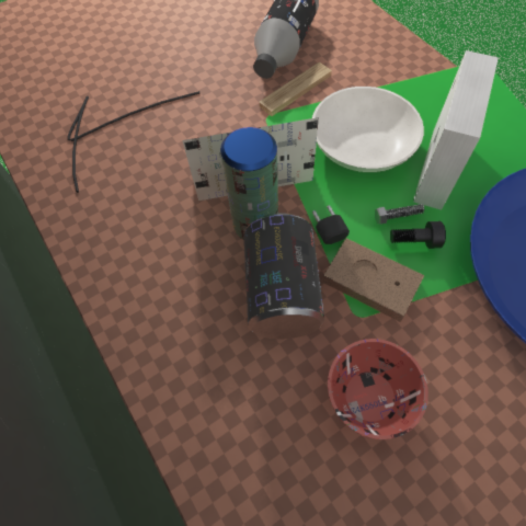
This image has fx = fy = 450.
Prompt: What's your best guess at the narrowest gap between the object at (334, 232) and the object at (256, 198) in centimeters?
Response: 4.0

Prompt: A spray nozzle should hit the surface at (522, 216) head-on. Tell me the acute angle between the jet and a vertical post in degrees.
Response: 0

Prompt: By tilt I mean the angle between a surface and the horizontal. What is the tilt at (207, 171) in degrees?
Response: 90

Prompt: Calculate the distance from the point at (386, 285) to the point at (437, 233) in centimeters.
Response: 8.2

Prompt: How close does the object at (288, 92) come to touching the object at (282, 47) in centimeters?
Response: 1.8

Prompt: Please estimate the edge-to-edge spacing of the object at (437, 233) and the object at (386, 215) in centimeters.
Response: 1.5

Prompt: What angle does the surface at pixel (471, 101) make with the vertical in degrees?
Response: 90

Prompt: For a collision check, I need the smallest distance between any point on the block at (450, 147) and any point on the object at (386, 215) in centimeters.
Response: 0.9

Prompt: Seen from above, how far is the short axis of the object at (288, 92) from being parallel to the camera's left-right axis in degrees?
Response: 52

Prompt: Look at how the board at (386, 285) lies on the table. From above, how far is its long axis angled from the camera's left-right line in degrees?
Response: 32

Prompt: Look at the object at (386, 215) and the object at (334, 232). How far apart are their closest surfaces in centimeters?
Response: 3.8

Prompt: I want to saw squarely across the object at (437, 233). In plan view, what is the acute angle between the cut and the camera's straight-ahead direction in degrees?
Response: 1

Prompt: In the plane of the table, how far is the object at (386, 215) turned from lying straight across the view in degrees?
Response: 11

